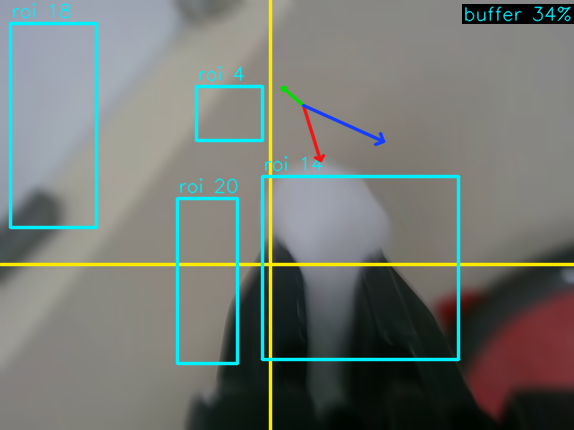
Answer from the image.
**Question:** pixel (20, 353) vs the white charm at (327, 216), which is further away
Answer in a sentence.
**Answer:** Of pixel (20, 353) and the white charm at (327, 216), the camera is farther from pixel (20, 353).

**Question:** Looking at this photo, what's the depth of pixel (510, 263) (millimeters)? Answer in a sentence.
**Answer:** The range from the camera to pixel (510, 263) is 143 mm.

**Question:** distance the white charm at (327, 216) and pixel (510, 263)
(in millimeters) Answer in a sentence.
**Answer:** The white charm at (327, 216) and pixel (510, 263) are 106 mm apart.

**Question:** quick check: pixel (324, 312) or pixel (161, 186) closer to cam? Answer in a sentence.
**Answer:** Out of pixel (324, 312) and pixel (161, 186), closest to the camera is pixel (324, 312).

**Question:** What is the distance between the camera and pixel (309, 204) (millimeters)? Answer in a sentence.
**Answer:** The image puts pixel (309, 204) at a depth of 81 mm.

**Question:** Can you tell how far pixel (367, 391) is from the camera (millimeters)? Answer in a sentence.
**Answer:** The range from the camera to pixel (367, 391) is 67 mm.

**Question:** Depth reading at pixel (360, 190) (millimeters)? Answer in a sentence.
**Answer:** Looking through the camera, pixel (360, 190) is about 85 mm away.

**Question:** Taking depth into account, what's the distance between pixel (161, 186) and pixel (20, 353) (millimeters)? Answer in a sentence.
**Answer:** The distance of pixel (161, 186) from pixel (20, 353) is about 175 mm.

